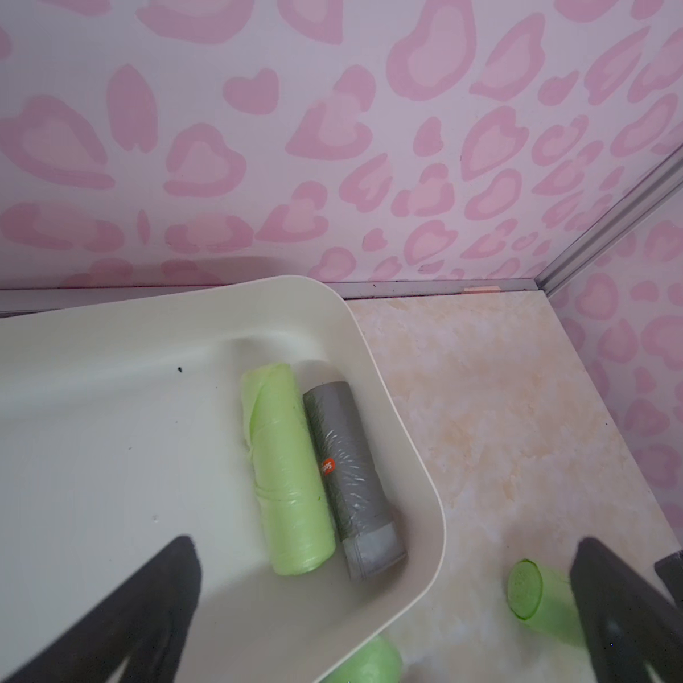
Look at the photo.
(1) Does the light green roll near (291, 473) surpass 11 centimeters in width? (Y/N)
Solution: N
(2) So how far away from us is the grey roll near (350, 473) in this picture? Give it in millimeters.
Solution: The camera is separated from the grey roll near (350, 473) by 310 millimeters.
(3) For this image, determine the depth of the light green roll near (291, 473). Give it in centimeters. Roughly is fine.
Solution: The distance between the lens and the light green roll near (291, 473) is 28 centimeters.
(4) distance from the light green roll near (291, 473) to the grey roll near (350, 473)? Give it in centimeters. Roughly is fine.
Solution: The Euclidean distance from the light green roll near (291, 473) to the grey roll near (350, 473) measures 5 centimeters.
